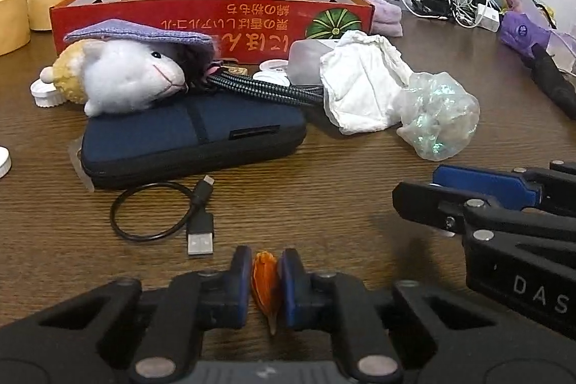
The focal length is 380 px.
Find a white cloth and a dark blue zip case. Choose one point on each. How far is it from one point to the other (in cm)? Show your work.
White cloth: at (364, 89), depth ≈ 27.2 cm
Dark blue zip case: at (194, 139), depth ≈ 21.3 cm
Gap in the image plane ≈ 12.1 cm
Depth gap = 27.2 − 21.3 = 5.9 cm
Total distance = √(gap in the image plane² + depth gap²) = √(12.1² + 5.9²) = 13.5 cm
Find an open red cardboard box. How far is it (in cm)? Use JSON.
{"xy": [215, 20], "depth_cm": 34.1}
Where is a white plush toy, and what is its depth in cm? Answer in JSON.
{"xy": [123, 78], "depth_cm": 20.4}
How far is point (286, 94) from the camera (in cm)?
24.4
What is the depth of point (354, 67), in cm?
26.9
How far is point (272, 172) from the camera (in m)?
0.234
